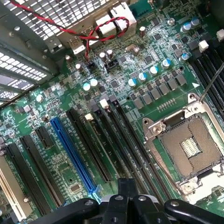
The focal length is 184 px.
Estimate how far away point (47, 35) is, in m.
0.17
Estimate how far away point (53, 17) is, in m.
0.15
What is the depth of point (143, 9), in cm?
19.7
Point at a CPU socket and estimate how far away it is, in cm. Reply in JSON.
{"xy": [191, 147], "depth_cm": 20.0}
